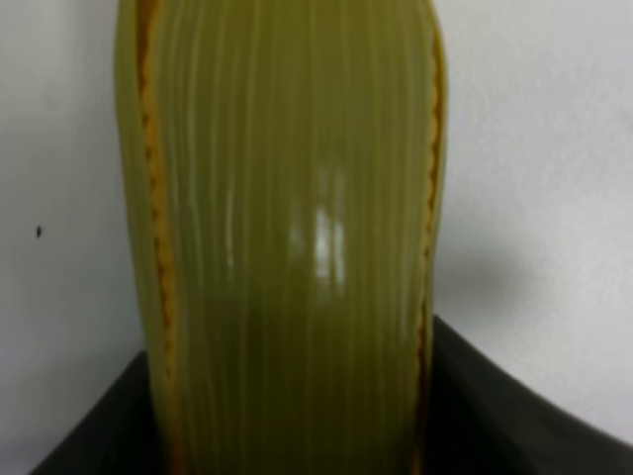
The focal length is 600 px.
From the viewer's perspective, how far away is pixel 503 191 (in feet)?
0.417

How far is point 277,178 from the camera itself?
0.248ft

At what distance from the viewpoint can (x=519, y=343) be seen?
13.4 cm

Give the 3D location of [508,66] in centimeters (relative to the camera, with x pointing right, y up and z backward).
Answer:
(3.8, 3.5, -12.2)

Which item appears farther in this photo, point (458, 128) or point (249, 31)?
point (458, 128)

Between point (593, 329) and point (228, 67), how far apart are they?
10.1cm

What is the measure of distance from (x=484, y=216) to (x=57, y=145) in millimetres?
90

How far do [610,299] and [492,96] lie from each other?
0.051 metres

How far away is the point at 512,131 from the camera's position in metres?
0.125

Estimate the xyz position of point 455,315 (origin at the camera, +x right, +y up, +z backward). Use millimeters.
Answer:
(30, -17, -132)

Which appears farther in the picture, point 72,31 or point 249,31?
point 72,31

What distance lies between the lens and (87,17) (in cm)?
12.1

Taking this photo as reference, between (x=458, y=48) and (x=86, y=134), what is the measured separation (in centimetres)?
7.8

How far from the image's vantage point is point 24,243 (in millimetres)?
129

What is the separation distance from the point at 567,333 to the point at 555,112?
0.048 metres

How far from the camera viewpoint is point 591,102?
0.124 m

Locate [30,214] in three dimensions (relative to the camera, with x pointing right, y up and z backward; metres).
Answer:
(-0.061, 0.005, -0.128)

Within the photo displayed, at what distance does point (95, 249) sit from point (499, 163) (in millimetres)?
88

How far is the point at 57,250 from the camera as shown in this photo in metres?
0.130

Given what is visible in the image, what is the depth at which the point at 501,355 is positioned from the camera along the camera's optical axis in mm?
134

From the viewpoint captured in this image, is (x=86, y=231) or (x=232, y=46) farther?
(x=86, y=231)
